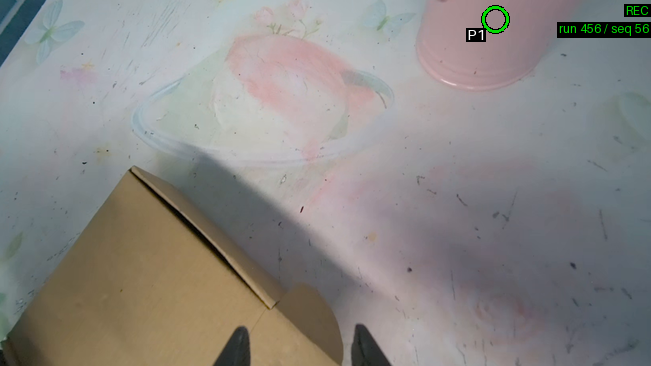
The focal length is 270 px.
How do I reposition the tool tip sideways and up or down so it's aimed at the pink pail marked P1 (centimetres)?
12.2 centimetres to the right, 9.9 centimetres up
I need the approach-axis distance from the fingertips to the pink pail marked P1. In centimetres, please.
12.5 centimetres
